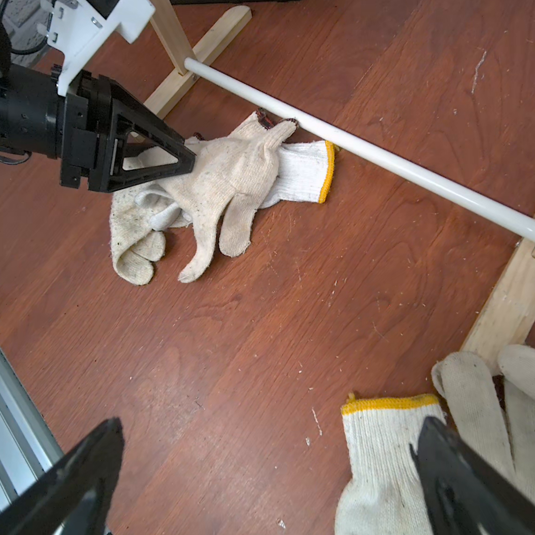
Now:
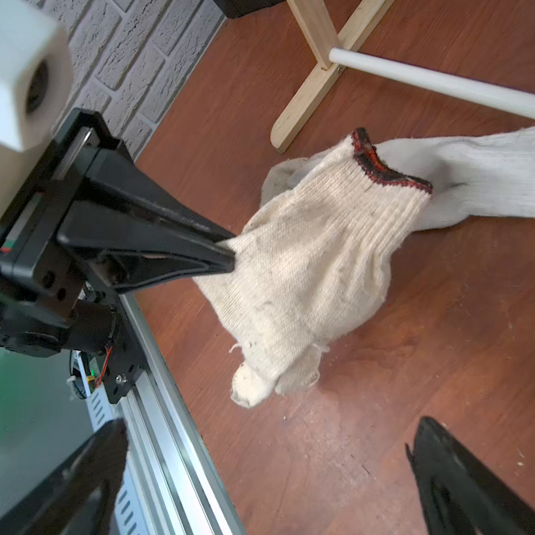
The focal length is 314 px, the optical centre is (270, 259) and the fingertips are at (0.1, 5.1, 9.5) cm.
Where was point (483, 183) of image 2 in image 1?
[289, 177]
